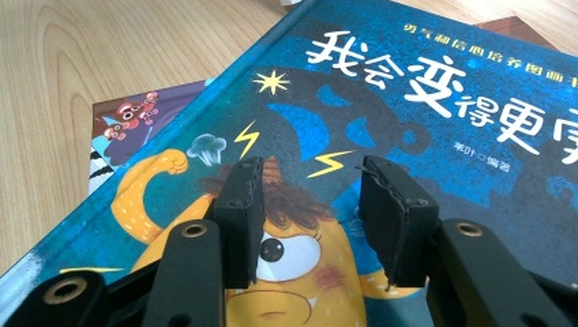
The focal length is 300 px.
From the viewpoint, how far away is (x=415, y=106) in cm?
13.6

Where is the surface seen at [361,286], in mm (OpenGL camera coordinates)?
(24, -40, -96)

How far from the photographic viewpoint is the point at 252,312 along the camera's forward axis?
93 mm

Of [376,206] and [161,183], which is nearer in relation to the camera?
[376,206]

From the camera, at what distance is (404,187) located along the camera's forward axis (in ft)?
0.24

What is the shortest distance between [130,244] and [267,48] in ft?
0.38

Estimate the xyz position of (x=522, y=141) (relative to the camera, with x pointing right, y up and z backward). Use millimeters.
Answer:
(101, 10, -125)

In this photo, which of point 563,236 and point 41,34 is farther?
point 41,34

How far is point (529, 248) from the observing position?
0.10 m

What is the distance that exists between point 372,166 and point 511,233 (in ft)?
0.20

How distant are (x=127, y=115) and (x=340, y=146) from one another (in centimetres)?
10.6

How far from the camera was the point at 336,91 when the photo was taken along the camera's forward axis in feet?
0.47

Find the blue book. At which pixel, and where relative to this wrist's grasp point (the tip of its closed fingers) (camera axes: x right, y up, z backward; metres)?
(409,108), offset (0.047, 0.034, -0.023)

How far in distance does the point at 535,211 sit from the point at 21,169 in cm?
23.9

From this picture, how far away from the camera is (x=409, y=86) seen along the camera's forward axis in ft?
0.47

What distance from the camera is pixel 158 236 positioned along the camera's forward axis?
4.18 inches

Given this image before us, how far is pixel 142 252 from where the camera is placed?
10.3 centimetres

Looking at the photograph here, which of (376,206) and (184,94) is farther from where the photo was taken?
(184,94)
